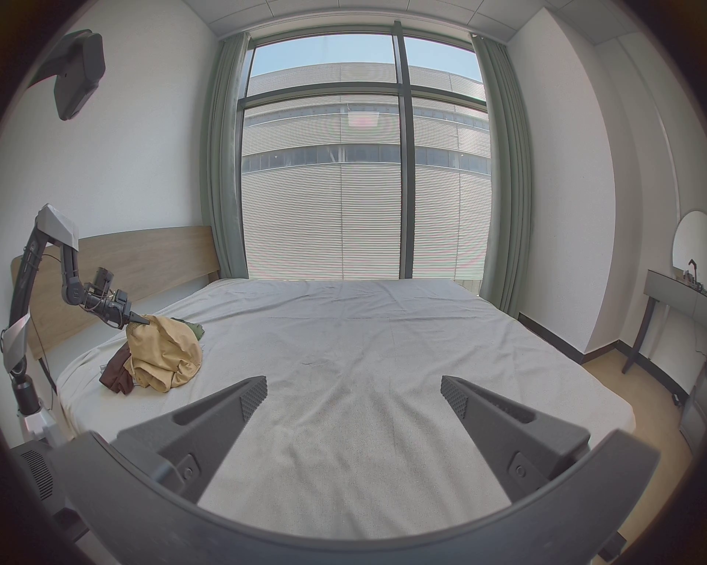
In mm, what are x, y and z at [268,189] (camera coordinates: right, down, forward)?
(-720, -785, 1442)

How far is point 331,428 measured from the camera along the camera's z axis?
33.4 centimetres

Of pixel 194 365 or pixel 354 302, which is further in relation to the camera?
pixel 354 302

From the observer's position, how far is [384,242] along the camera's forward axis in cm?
155.7

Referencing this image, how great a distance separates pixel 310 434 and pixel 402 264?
137.2 centimetres

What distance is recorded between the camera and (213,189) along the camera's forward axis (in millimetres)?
1241

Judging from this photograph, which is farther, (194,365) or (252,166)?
(252,166)

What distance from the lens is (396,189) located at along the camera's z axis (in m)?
1.45

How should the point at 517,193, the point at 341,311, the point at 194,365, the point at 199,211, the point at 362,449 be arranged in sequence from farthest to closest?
the point at 199,211 > the point at 517,193 > the point at 341,311 > the point at 194,365 > the point at 362,449

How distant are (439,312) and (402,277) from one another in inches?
27.74

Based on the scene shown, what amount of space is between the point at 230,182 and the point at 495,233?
2.14 metres

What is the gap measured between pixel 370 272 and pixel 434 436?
137.6 centimetres

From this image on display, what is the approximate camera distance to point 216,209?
51.08 inches

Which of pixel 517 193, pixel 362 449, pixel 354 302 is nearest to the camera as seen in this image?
pixel 362 449

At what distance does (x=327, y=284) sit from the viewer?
1338mm

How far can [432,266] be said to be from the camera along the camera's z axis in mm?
1479

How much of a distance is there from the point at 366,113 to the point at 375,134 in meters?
0.22

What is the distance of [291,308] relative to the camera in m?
0.93

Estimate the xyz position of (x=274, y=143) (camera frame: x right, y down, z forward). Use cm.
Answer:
(-67.2, -119.3, 134.5)

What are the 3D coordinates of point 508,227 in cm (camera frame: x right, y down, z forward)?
(123.5, -43.4, 122.4)

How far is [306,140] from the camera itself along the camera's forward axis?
4.402 feet

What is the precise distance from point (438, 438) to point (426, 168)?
5.286 feet

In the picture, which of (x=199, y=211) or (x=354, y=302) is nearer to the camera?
(x=354, y=302)
